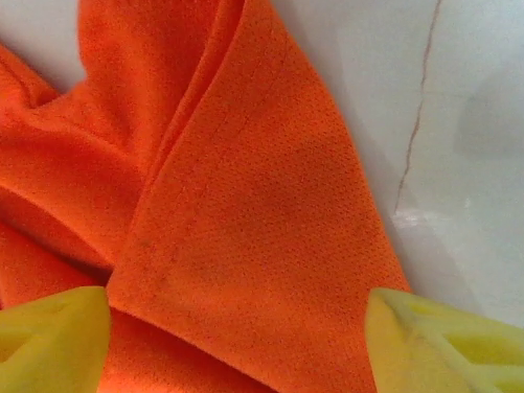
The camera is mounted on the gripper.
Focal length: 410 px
tip-to-t-shirt at (x=213, y=171) offset	left: 0.007m, then up: 0.018m, then forward: 0.032m
